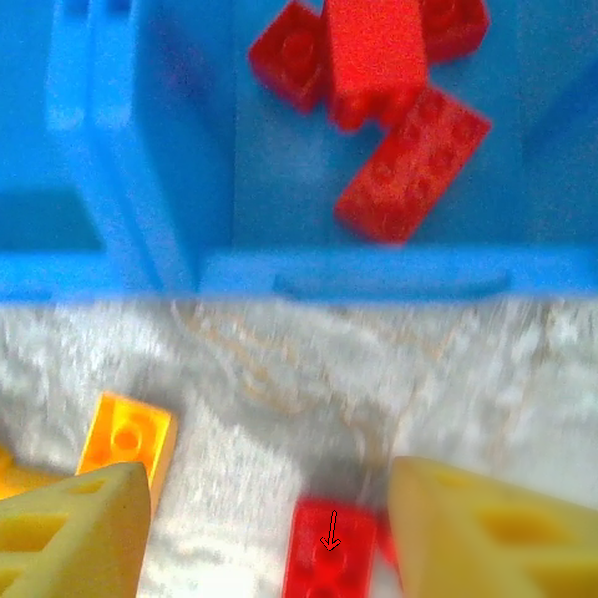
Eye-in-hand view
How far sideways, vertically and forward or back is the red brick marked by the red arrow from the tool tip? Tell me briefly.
2.4 centimeters right, 9.1 centimeters down and 5.6 centimeters forward, relative to the hand.
